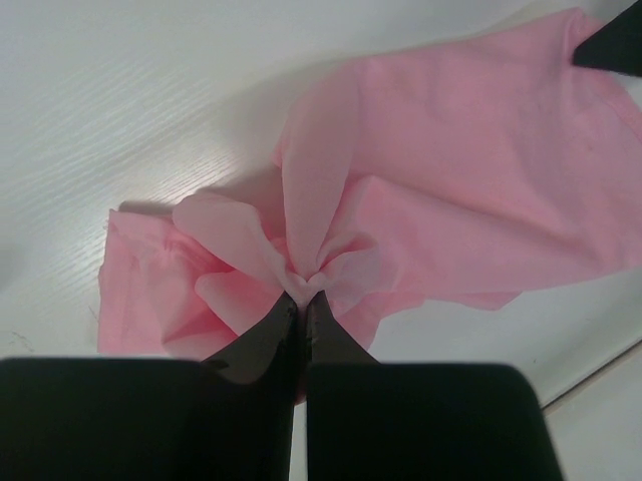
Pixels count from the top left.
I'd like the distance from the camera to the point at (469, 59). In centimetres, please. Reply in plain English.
Roughly 29.3 cm.
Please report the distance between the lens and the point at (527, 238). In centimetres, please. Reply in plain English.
The depth is 32.5 cm.
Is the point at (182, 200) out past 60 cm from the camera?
No
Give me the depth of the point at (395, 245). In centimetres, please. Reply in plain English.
Around 30.0 cm.
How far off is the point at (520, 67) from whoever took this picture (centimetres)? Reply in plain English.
It's about 29.9 cm away.
